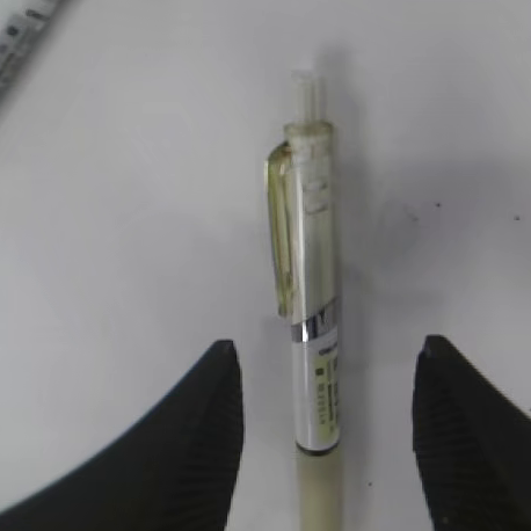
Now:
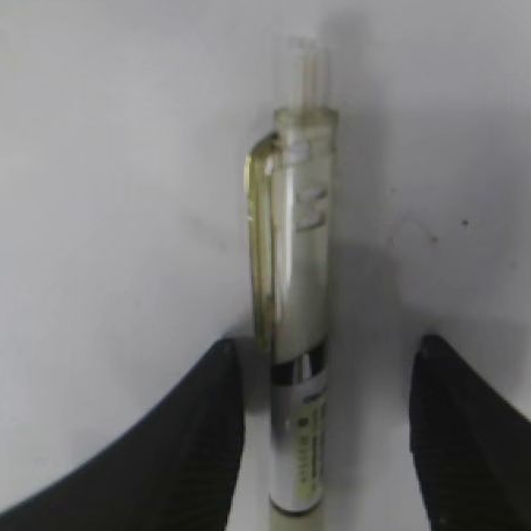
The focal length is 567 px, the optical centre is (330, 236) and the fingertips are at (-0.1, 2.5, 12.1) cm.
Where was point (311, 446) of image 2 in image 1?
[327, 393]
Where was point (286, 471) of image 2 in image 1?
[308, 414]
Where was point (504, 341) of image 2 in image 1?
[475, 296]
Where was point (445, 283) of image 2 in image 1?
[426, 253]
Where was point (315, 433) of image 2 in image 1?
[330, 381]
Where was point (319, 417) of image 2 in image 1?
[332, 369]
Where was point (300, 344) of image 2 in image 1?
[314, 306]
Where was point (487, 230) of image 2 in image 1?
[455, 209]
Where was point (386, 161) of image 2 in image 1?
[372, 160]
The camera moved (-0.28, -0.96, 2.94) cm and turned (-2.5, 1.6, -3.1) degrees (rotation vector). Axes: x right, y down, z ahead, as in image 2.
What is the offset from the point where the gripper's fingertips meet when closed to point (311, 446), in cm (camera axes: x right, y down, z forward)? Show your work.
Same point in image 1: (327, 393)
Lens distortion: small
Corrected for the turn = (327, 393) rotated by (2.5, -1.6, 3.1) degrees = (304, 366)
Shift in y = 366 - 446 = -80 px
Pixels from centre = 366 - 236 = 130 px
Depth = (focal length × move down - pixels from centre × move ahead) / shift = (567 × (-0.96) - 130 × 2.94) / (-80) = (-544.32 - 382.2) / (-80) = -926.52 / (-80) = 11.6 cm
Right of the camera = (x - centre x) × depth / focal length = (311 - 330) × 11.6 / 567 = -0.4 cm
Down from the camera = (y - centre y) × depth / focal length = (446 - 236) × 11.6 / 567 = 4.3 cm
From the fingertips = (right, down, depth) - fingertips = (-0.4, 4.3, 11.6) - (-0.1, 2.5, 12.1) = (-0.3, 1.8, -0.5) cm
Between the fingers? maybe
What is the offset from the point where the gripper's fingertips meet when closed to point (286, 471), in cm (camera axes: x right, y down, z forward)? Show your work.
Same point in image 1: (308, 414)
Lens distortion: small
Corrected for the turn = (308, 414) rotated by (2.5, -1.6, 3.1) degrees = (284, 386)
Shift in y = 386 - 471 = -85 px
Pixels from centre = 386 - 236 = 150 px
Depth = (focal length × move down - pixels from centre × move ahead) / shift = (567 × (-0.96) - 150 × 2.94) / (-85) = (-544.32 - 441) / (-85) = -985.32 / (-85) = 11.6 cm
Right of the camera = (x - centre x) × depth / focal length = (286 - 330) × 11.6 / 567 = -0.9 cm
Down from the camera = (y - centre y) × depth / focal length = (471 - 236) × 11.6 / 567 = 4.8 cm
From the fingertips = (right, down, depth) - fingertips = (-0.9, 4.8, 11.6) - (-0.1, 2.5, 12.1) = (-0.8, 2.3, -0.5) cm
Between the fingers? no
